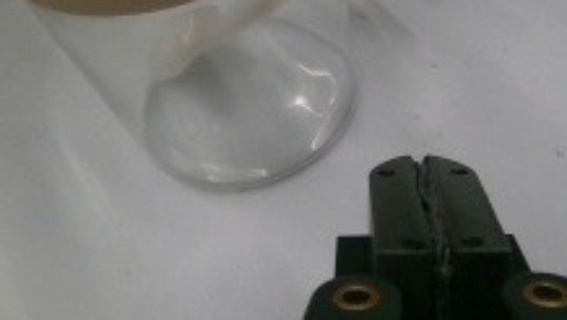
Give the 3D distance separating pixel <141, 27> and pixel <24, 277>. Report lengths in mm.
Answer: 97
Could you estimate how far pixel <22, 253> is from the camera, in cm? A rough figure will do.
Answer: 19
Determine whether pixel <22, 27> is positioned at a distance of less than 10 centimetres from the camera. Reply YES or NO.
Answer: NO
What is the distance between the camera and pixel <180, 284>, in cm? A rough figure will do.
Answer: 17
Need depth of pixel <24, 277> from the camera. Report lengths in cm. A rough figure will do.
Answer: 18
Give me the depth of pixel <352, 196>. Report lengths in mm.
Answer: 173
